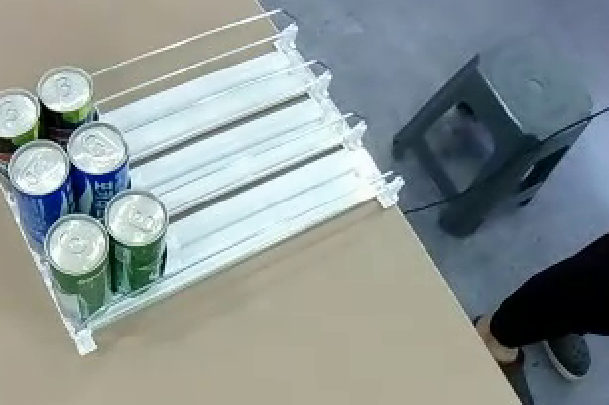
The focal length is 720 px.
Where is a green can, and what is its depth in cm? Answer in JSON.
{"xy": [76, 249], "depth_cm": 54.9}
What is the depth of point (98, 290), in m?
0.601
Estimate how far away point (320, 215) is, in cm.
75.5
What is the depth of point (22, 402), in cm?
62.9
